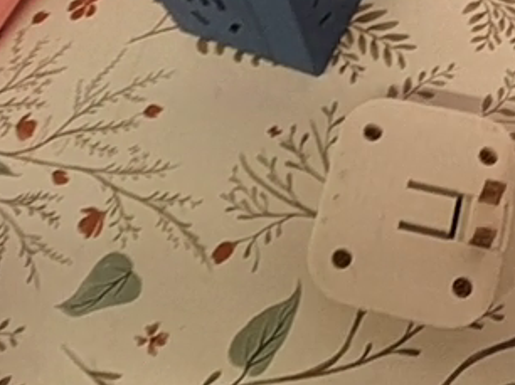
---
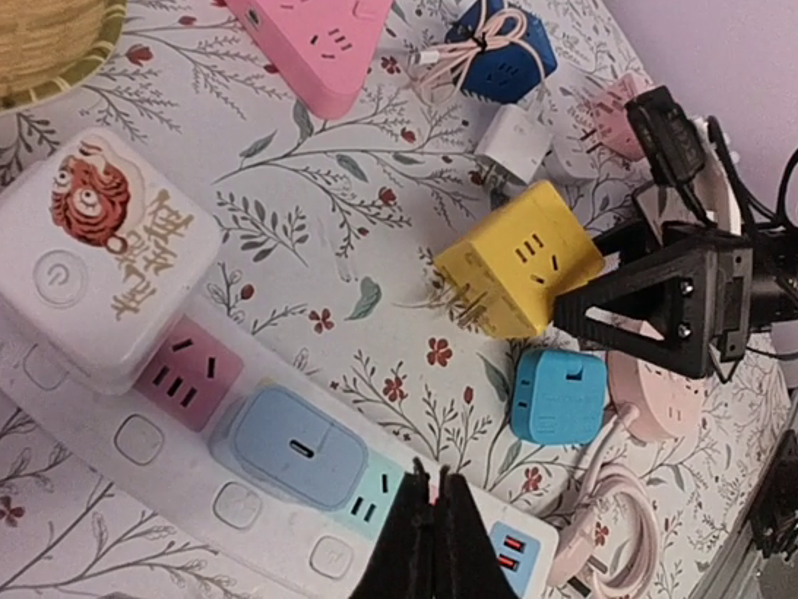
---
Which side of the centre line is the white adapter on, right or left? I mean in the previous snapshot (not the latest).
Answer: right
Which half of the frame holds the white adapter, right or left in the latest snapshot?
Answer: left
